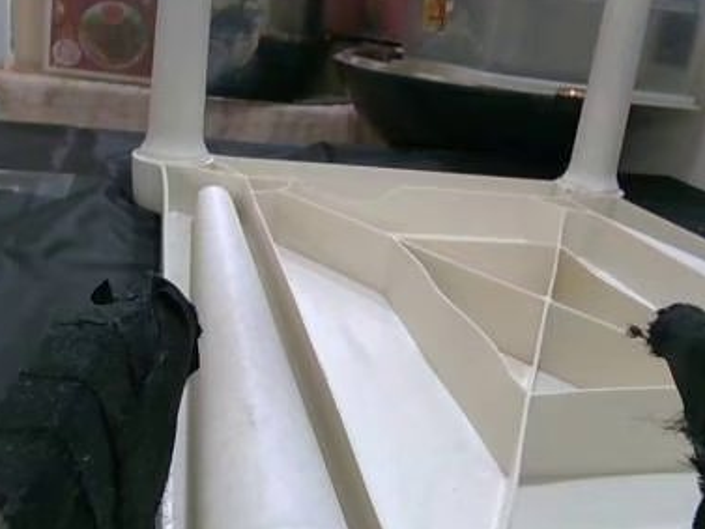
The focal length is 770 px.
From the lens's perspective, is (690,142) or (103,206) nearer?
(103,206)

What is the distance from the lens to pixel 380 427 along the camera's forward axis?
286 millimetres

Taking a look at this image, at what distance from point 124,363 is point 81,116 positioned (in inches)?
39.71

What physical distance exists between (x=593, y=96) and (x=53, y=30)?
0.74 meters

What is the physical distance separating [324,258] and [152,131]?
0.16 metres

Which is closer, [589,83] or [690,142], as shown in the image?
[589,83]

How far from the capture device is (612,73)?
566 millimetres

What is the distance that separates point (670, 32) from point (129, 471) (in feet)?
2.73

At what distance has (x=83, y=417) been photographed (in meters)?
0.07

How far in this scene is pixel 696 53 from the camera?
2.598 feet

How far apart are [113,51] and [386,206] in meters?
0.64

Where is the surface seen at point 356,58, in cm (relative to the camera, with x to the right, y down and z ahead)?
(0.5, -23.6, 85.7)

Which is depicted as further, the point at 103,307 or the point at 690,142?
the point at 690,142

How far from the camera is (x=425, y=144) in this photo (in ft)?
2.76

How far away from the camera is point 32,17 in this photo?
3.307 feet

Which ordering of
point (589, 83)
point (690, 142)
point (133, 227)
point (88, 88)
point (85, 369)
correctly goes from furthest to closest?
point (88, 88) > point (690, 142) > point (589, 83) > point (133, 227) > point (85, 369)

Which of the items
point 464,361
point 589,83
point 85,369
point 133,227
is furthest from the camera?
point 589,83

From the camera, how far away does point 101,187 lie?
52.7 cm

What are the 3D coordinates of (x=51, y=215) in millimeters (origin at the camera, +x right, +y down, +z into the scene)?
(-183, -30, 467)

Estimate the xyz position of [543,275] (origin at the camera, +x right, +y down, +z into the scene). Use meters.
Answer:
(0.111, 0.006, 0.437)

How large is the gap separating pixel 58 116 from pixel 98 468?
1.02 metres

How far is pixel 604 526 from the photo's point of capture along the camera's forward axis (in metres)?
0.25

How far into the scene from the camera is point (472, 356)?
1.021ft
